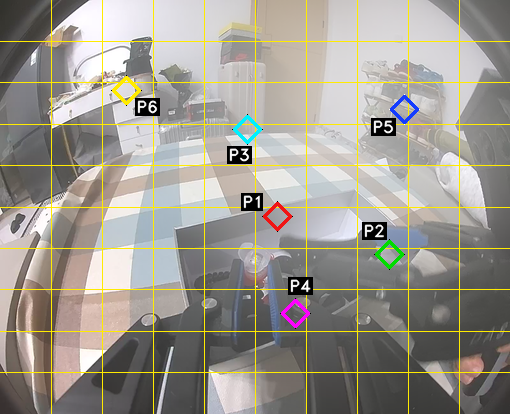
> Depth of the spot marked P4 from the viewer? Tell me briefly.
Looks like 0.074 m.
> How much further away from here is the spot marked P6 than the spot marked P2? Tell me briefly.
It's 0.766 m farther away.
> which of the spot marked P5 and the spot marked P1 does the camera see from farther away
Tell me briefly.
That would be the spot marked P5.
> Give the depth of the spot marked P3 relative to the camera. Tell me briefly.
About 1.427 m.
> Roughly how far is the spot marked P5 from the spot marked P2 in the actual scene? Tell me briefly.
Around 1.364 m, point to point.
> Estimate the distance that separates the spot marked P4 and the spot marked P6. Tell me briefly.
Best guess: 1.528 m.
